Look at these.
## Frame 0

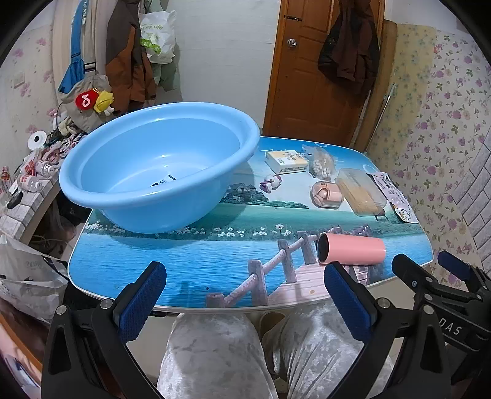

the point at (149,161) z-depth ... 290 mm
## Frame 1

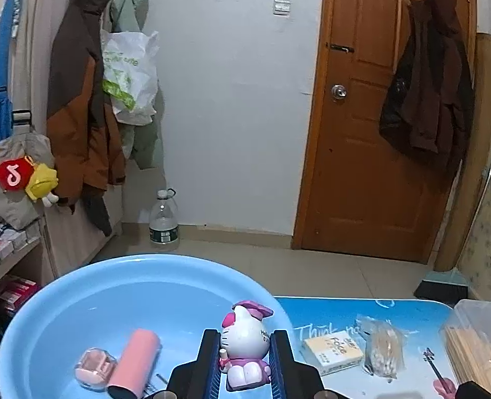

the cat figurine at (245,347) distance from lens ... 107 mm
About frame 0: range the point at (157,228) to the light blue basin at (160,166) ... 161 mm
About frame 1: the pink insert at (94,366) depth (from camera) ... 248 mm
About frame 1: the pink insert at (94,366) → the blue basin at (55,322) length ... 61 mm
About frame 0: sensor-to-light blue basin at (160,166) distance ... 294 mm
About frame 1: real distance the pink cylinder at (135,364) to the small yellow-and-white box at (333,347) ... 220 mm
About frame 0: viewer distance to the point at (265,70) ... 1201 mm
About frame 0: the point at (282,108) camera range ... 1433 mm
